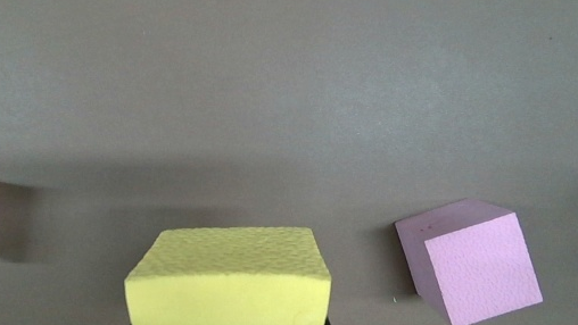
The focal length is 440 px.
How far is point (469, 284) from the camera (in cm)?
27.5
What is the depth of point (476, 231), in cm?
27.4
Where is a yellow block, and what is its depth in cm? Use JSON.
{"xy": [229, 303], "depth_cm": 12.0}
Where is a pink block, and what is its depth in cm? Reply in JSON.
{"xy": [467, 252], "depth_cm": 27.4}
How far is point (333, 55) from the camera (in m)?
0.332
